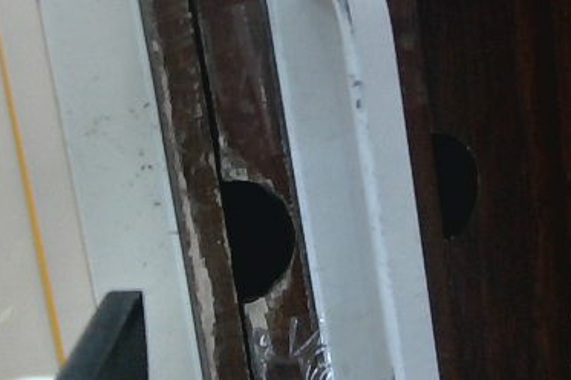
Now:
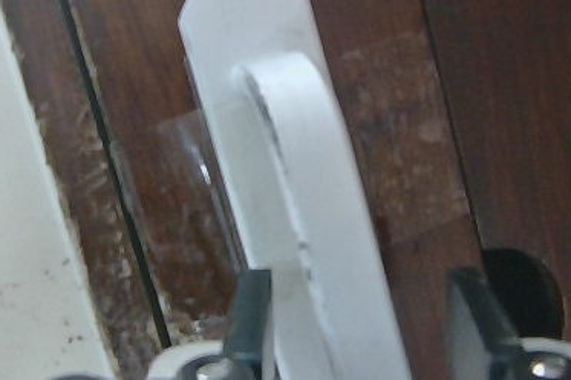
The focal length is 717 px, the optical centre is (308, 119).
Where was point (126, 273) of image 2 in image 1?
[198, 114]
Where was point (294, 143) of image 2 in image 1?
[361, 11]
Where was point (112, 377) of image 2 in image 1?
[172, 200]
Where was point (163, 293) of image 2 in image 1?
[223, 133]
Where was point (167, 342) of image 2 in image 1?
[220, 172]
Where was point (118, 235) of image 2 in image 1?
[196, 84]
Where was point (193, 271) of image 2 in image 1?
[245, 120]
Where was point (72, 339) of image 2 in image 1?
[144, 167]
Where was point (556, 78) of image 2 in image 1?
[485, 19]
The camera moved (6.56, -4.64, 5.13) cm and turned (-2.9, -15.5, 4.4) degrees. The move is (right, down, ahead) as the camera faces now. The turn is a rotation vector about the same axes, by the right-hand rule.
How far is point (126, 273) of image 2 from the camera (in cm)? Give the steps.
Match in image 1: (198, 114)
Lens distortion: small
With the camera's turn undone = (198, 114) rotated by (2.9, 15.5, -4.4) degrees = (392, 79)
Disparity in x = 392 - 126 = 266 px
Pixels from centre = 392 - 308 = 84 px
Depth = (focal length · move right - pixels from centre · move ahead) / disparity = (717 · 6.56 - 84 · 5.13) / 266 = (4703.52 - 430.92) / 266 = 4272.6 / 266 = 16.1 cm
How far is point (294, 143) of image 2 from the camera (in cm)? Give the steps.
Match in image 1: (361, 11)
Lens distortion: small
With the camera's turn undone = (361, 11) rotated by (2.9, 15.5, -4.4) degrees = (556, -46)
Disparity in x = 556 - 294 = 262 px
Pixels from centre = 556 - 308 = 248 px
Depth = (focal length · move right - pixels from centre · move ahead) / disparity = (717 · 6.56 - 248 · 5.13) / 262 = (4703.52 - 1272.24) / 262 = 3431.28 / 262 = 13.1 cm
